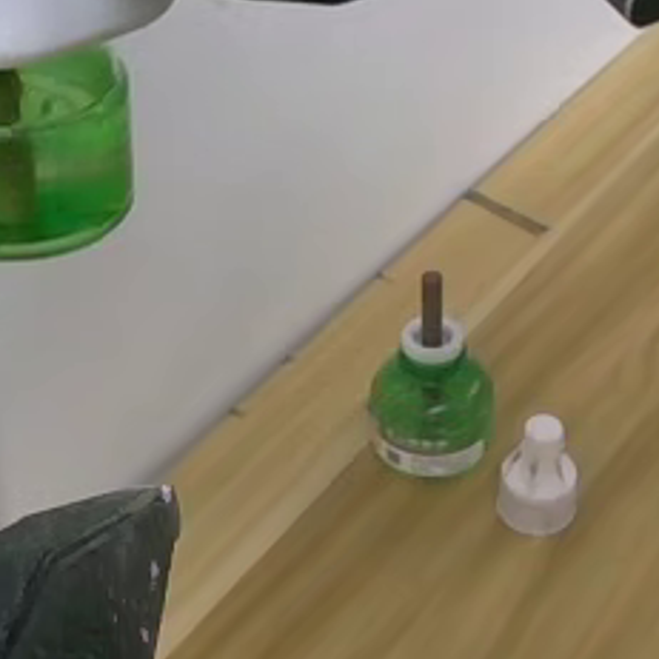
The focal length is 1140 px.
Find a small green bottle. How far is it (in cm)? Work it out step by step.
Location: (432, 389)
Endpoints: (377, 375), (489, 375)
Apparent size = 489 - 377 = 112 px
Real size: about 4.1 cm
Depth = focal length * real size / apparent size = 1140 * 4.1 / 112 = 41.7 cm
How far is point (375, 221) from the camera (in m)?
0.499
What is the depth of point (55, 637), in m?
0.075
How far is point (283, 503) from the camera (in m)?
0.423
